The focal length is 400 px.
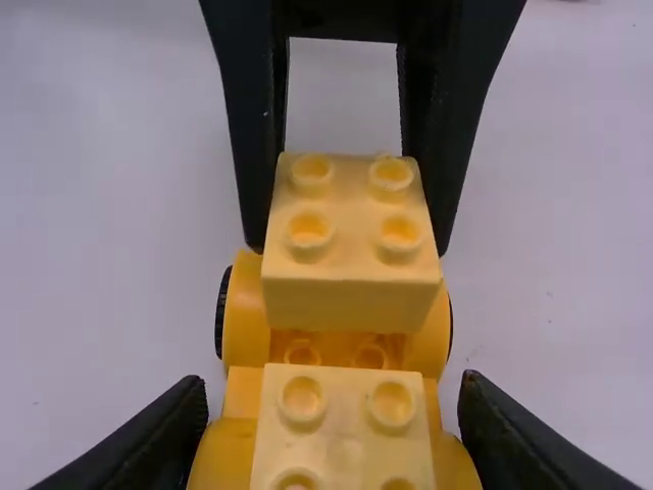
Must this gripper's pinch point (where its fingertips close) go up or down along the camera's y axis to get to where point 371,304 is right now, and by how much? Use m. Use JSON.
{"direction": "up", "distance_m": 0.024}

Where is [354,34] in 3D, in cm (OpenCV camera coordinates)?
(0.9, -6.9, 12.7)

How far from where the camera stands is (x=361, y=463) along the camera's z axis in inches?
2.68

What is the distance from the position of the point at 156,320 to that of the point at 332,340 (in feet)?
0.202

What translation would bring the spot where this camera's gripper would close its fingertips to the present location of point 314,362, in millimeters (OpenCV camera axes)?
(-4, -8, 1)

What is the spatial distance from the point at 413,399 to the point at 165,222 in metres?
0.115

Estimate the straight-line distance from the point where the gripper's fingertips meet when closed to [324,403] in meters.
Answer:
0.022

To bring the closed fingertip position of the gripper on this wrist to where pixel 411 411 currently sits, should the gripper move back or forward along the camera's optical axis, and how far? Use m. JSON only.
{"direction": "back", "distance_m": 0.022}

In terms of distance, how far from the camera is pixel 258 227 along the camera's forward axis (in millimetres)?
81

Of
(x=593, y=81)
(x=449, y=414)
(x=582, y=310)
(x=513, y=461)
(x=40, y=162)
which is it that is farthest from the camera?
(x=593, y=81)

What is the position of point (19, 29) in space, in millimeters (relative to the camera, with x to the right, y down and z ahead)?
(-179, -129, 232)

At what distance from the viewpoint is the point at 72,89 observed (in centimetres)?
20.0

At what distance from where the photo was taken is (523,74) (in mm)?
253

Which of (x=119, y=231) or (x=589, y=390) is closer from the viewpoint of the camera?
(x=589, y=390)

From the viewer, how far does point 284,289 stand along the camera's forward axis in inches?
2.87

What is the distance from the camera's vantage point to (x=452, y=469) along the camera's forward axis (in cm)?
7.8

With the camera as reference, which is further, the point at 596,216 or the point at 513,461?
the point at 596,216

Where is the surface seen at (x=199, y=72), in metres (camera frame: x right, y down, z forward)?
(-0.071, -0.097, 0.219)

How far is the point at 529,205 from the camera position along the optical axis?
6.87 inches

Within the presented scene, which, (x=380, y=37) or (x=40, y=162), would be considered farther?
(x=40, y=162)

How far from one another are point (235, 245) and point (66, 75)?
149 millimetres

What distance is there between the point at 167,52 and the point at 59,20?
0.250 ft

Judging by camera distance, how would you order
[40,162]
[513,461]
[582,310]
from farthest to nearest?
[40,162] → [582,310] → [513,461]

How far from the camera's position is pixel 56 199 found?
153mm

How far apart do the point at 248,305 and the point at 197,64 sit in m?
0.183

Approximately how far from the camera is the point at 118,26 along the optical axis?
24.6 cm
